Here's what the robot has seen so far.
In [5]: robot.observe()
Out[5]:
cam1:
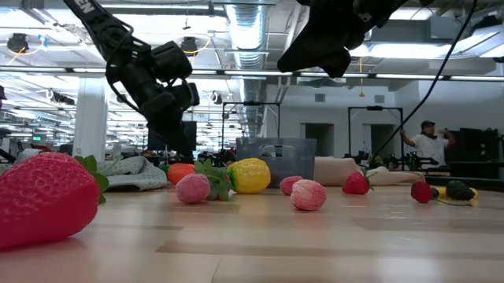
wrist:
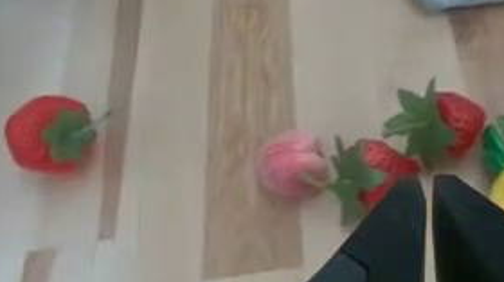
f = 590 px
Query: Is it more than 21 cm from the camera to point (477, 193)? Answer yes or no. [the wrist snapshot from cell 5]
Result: no
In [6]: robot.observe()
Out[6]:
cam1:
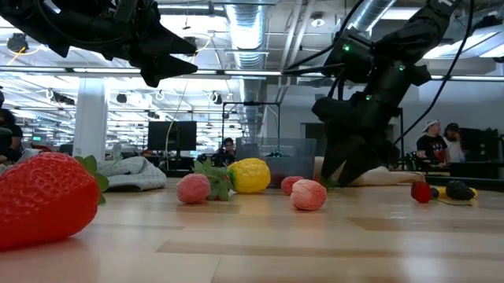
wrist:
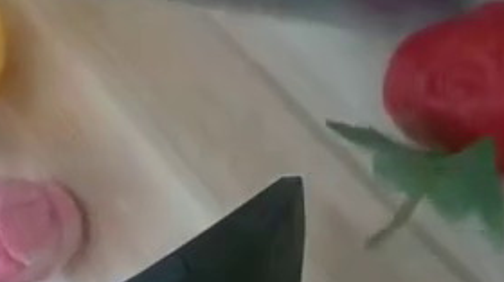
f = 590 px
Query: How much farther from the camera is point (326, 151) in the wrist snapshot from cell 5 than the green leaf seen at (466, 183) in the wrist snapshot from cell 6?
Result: 17.1 cm
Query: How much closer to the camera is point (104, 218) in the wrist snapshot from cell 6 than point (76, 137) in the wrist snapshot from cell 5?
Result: 14.1 cm
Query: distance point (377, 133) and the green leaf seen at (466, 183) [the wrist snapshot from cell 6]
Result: 2.4 cm
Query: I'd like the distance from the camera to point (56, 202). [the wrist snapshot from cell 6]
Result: 16.1 cm
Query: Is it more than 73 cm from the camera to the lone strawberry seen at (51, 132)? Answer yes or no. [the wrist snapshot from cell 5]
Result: no
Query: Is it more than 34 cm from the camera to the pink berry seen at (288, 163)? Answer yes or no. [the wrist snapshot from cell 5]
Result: no
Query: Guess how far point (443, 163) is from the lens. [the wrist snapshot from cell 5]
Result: 26.3 cm
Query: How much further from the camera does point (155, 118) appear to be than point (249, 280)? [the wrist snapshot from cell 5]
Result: 5.8 cm
